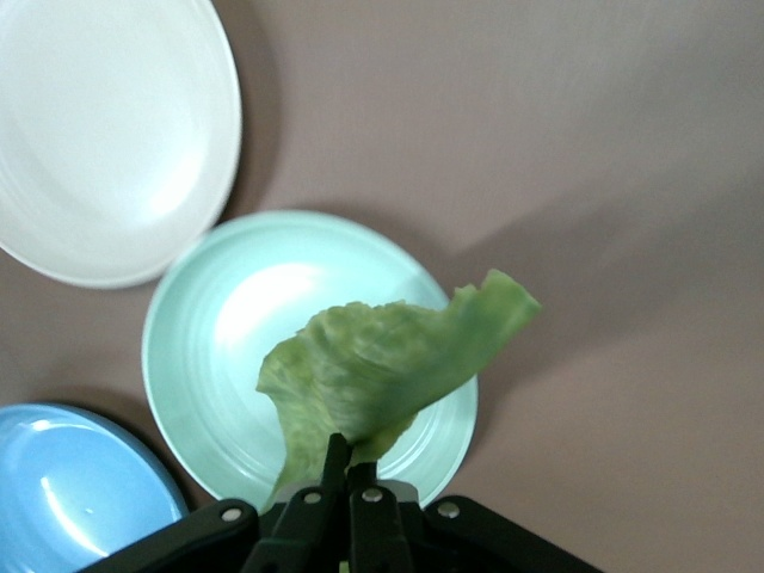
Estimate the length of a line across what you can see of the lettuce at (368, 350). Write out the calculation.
Actual size ≈ 4.6 cm
Edges: (332, 307), (419, 410)
Size in the image = √((419 - 332)² + (410 - 307)²) = 135 px
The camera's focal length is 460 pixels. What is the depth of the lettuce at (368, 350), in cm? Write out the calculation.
Distance = focal length · actual size / size in the image = 460 · 4.6 / 135 = 15.7 cm
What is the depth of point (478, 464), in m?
0.29
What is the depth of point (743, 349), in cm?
24.8
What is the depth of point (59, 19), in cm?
26.4
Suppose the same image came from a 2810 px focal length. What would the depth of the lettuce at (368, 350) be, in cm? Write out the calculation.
Distance = focal length · actual size / size in the image = 2810 · 4.6 / 135 = 95.7 cm
